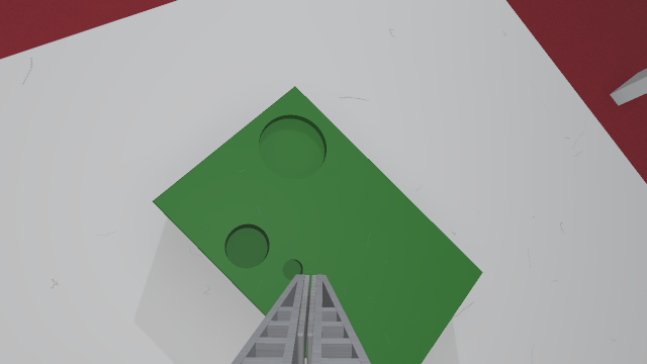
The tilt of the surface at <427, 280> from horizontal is 0 degrees.
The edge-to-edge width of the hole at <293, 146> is 4 cm.
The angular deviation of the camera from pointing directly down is 20 degrees.
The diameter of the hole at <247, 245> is 2 cm.
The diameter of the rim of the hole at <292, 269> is 1 cm.
